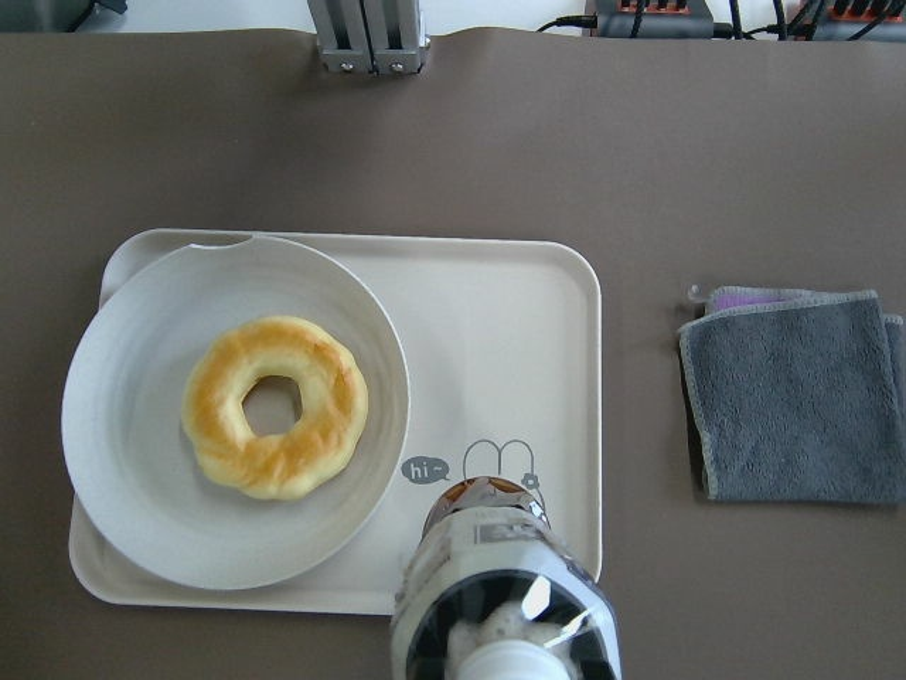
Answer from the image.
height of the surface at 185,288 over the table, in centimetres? Its height is 1.6 cm.
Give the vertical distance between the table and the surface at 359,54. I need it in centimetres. Its height is 2.3 cm.
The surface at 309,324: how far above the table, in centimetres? It's 2.8 cm up.
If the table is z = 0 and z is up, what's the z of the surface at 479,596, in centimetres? Its height is 21.1 cm.
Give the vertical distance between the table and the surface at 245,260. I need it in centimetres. Its height is 1.9 cm.
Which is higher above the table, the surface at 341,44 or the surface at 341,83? It's the surface at 341,44.
